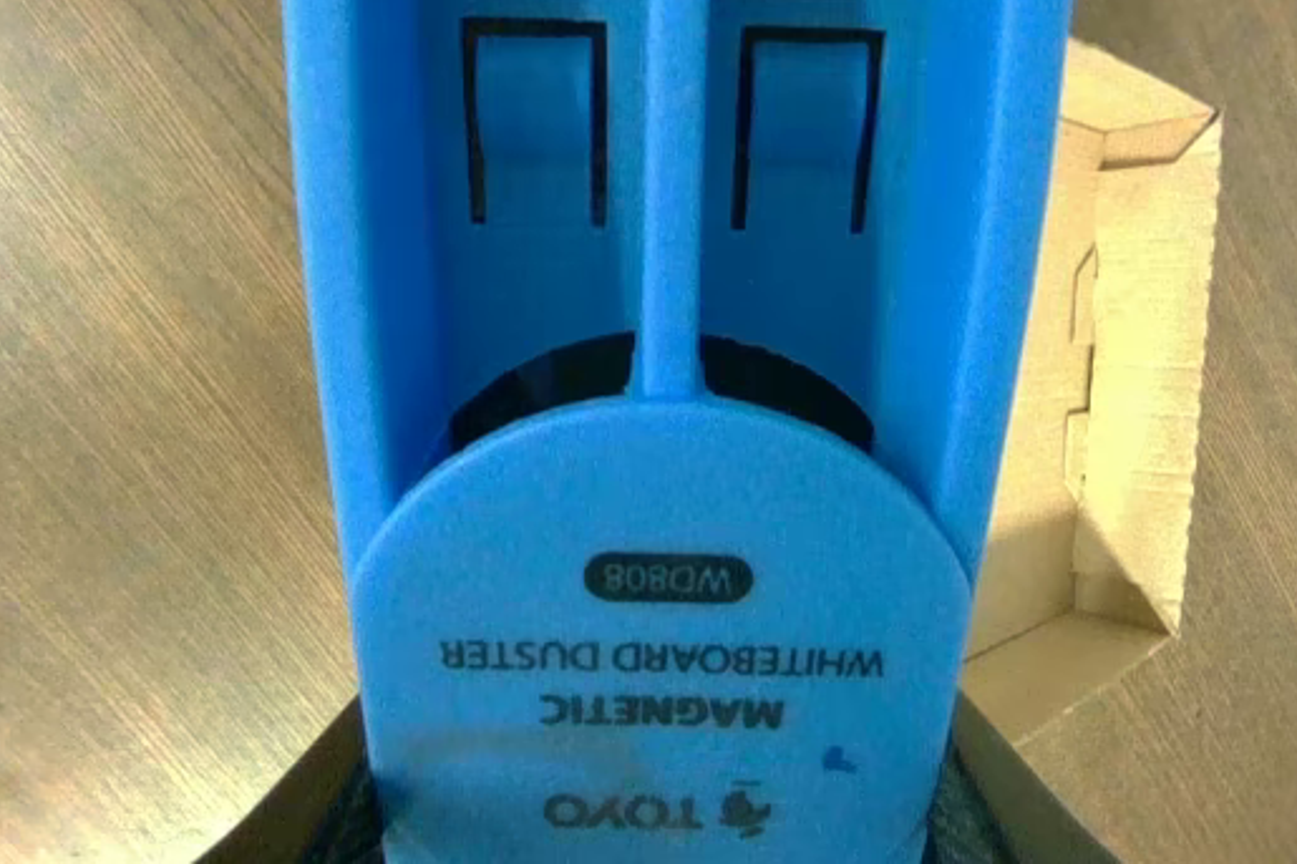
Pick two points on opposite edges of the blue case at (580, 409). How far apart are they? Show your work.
Actual span ≈ 5.4 cm
Endpoints: (323, 409), (1006, 409)
Apparent span = 1006 - 323 = 683 px
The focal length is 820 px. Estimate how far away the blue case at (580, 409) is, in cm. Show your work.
Depth = focal length * actual span / apparent span = 820 * 5.4 / 683 = 6.5 cm
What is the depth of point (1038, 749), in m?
0.379
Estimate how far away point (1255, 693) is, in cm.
39.5
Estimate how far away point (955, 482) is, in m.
0.064
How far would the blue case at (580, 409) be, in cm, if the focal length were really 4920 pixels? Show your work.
Depth = focal length * actual span / apparent span = 4920 * 5.4 / 683 = 38.9 cm
